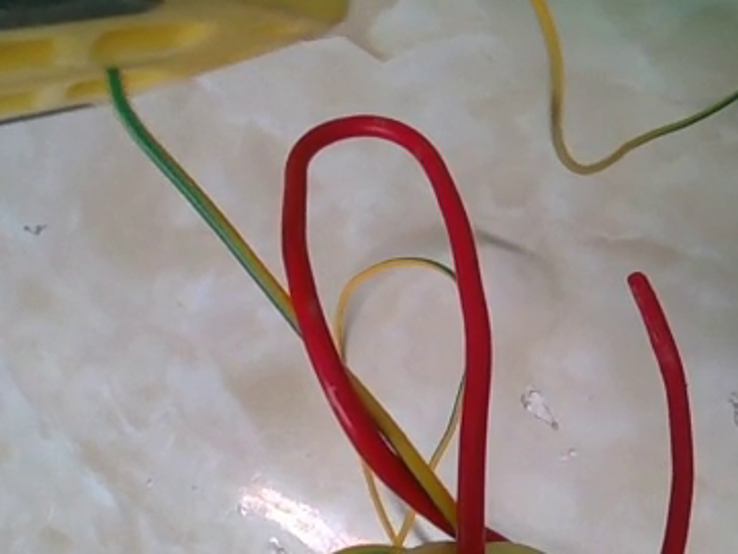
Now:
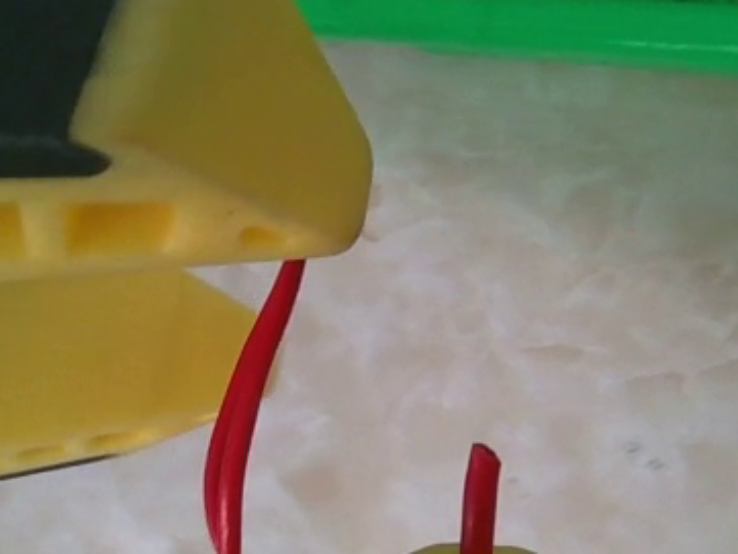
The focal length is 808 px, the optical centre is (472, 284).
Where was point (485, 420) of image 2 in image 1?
[525, 335]
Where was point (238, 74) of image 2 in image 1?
moved
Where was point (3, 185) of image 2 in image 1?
moved
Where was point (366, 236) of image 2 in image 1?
[370, 46]
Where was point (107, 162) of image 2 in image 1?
moved
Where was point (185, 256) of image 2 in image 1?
moved
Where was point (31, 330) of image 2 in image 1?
out of view
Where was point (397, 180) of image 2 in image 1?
out of view
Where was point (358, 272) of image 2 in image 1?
[356, 102]
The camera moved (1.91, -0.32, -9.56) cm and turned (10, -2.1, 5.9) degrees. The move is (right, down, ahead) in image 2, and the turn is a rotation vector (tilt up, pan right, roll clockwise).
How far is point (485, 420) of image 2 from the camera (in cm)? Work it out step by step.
Match in image 1: (525, 335)
Lens distortion: small
Without the rotation = (525, 335) rotated by (-10, 2.1, -5.9) degrees = (569, 472)
Disparity in x = 569 − 485 = 84 px
Pixels from centre = 569 − 472 = 97 px
Depth = (focal length × move right − pixels from centre × move ahead) / disparity = (808 × 1.91 − 97 × (-9.56)) / 84 = (1543.28 − (-927.32)) / 84 = 2470.6 / 84 = 29.4 cm
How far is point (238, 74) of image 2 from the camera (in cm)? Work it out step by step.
Match in image 1: it moved, so can't triangulate
Depth by eye ≈ 7.4 cm
